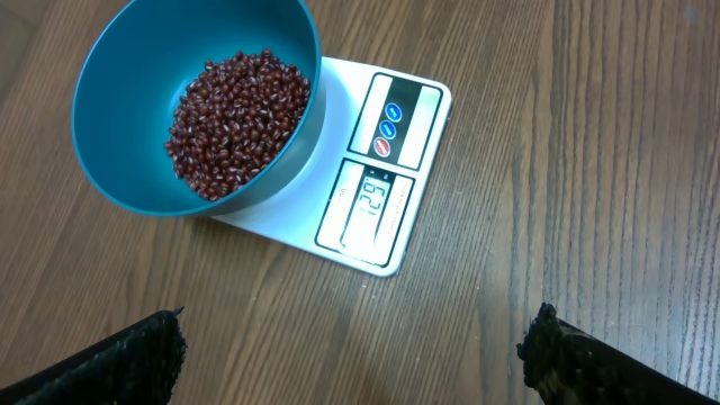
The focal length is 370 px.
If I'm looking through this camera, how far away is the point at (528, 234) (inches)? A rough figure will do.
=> 10
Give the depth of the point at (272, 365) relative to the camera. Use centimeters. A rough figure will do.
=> 27
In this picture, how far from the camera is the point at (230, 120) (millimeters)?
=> 261
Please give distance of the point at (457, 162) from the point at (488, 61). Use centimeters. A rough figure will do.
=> 9
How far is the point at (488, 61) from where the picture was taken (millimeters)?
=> 290
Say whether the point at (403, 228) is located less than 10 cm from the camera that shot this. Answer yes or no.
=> no
